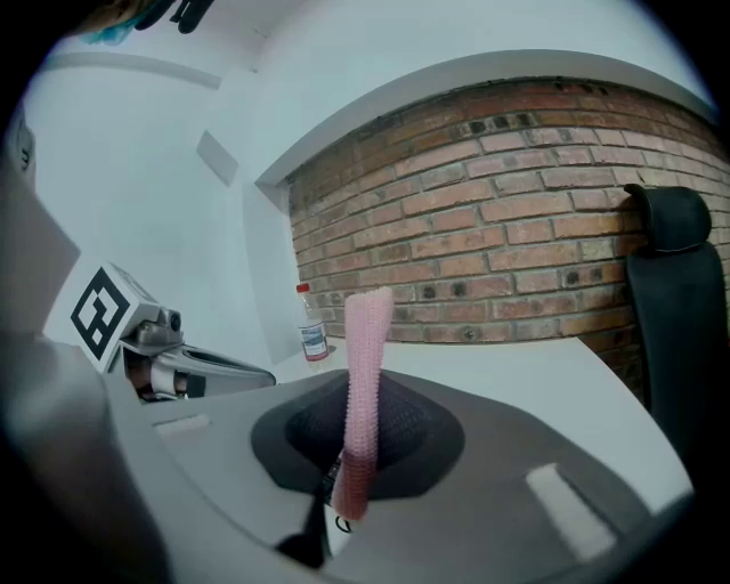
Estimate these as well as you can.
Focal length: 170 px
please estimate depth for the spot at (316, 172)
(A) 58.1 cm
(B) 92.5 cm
A

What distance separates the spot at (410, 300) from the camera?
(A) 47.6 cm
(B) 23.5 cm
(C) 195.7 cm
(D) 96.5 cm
A

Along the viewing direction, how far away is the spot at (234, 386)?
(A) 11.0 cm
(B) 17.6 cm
A

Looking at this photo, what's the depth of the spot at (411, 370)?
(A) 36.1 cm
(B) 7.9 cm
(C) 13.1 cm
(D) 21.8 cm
A

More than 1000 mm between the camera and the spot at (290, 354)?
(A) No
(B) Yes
A

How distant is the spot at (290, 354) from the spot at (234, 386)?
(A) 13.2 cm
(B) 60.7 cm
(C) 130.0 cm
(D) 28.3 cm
B

